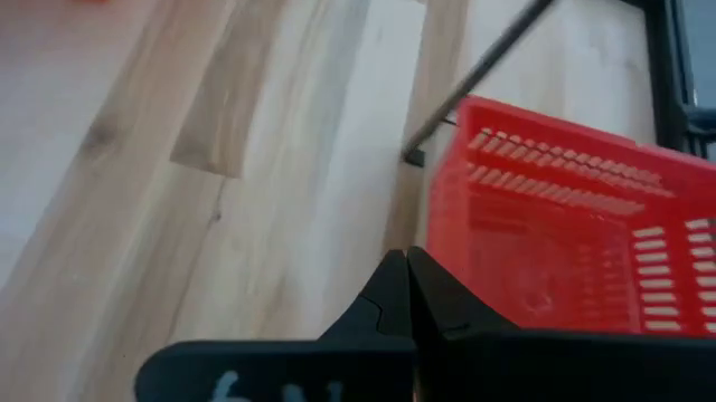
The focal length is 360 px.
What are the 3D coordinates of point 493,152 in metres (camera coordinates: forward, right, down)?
(0.168, 0.061, -0.024)

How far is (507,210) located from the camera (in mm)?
199

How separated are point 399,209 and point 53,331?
0.19 metres

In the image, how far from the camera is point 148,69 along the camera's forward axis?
8.41 inches

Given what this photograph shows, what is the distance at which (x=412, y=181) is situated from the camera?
0.780 ft

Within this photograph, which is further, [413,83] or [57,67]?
[413,83]

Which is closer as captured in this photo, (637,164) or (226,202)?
(637,164)

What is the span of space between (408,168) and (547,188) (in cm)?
8.5

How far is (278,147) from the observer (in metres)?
0.22

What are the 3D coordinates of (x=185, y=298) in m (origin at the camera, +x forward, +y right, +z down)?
(0.184, -0.091, 0.048)

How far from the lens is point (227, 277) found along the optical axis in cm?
19.2

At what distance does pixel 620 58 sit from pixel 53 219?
44.7cm

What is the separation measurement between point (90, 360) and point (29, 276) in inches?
1.95

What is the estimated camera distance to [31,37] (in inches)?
7.93

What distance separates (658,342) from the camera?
0.04 m

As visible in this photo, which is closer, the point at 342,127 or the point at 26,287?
the point at 26,287

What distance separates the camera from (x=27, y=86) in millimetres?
193

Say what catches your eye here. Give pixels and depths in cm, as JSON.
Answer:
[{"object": "pinkish-red basket", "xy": [571, 233], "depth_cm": 20.5}]
